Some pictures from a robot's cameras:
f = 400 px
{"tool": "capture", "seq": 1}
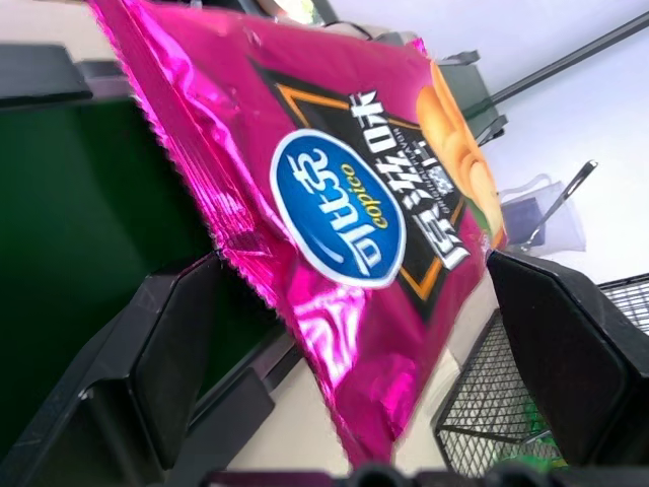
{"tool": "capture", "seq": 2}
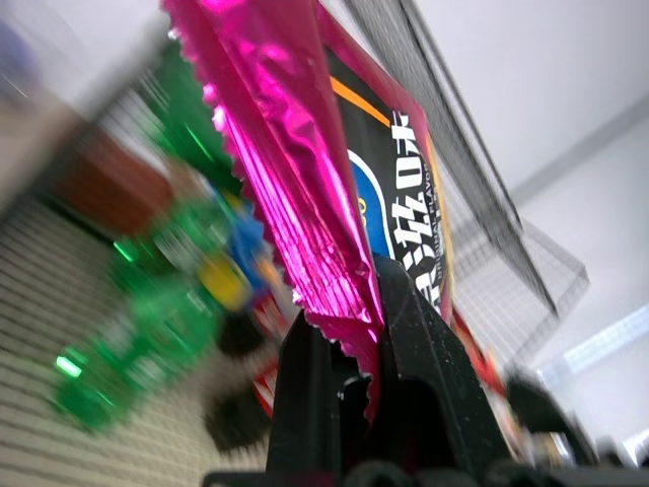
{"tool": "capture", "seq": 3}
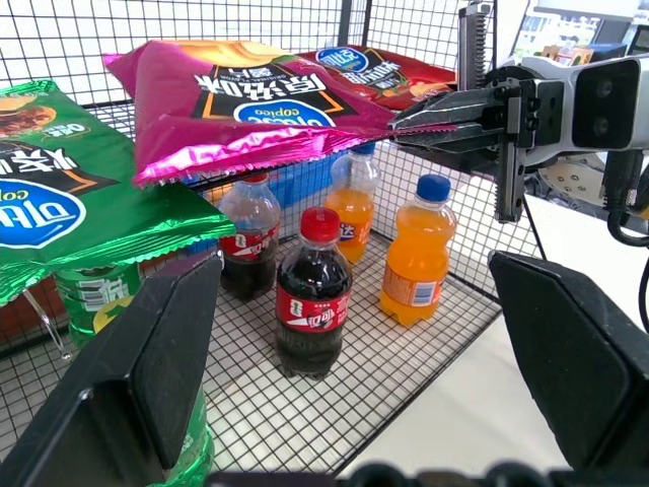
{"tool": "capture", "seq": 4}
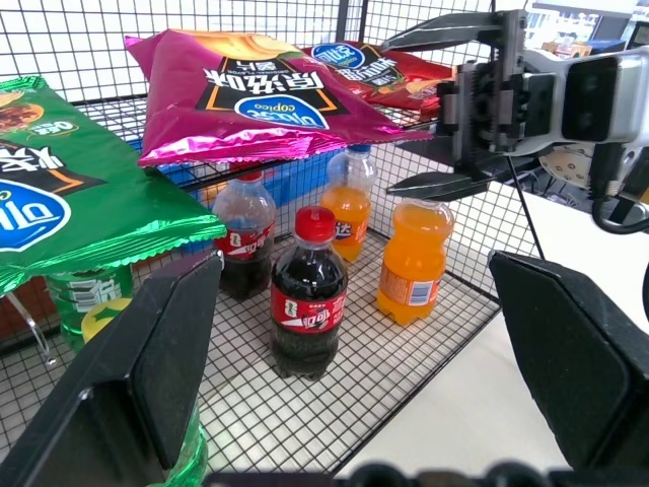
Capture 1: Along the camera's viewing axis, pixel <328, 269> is 9.2 cm out.
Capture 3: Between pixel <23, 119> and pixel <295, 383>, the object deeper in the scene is pixel <295, 383>.
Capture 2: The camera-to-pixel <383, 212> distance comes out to 11.2 cm.
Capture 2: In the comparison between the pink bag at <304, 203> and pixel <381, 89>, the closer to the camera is the pink bag at <304, 203>.
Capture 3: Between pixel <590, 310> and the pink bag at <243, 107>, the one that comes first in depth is pixel <590, 310>.
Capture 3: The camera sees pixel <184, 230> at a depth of 15.5 cm.
